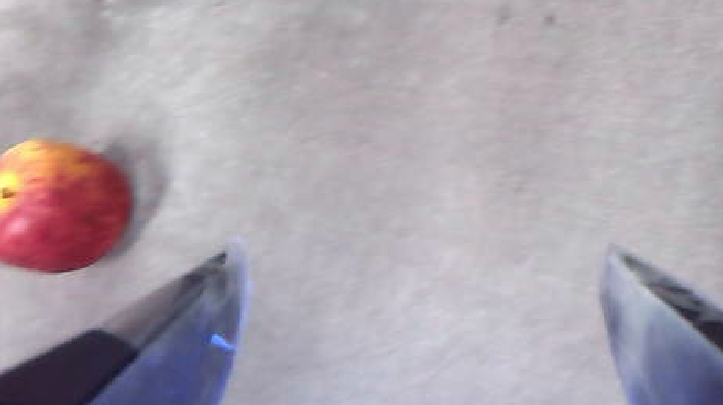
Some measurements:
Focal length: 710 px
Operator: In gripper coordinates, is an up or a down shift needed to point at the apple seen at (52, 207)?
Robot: down
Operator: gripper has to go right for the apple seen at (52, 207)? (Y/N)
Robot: N
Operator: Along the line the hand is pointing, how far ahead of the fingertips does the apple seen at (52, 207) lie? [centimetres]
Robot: 21.8
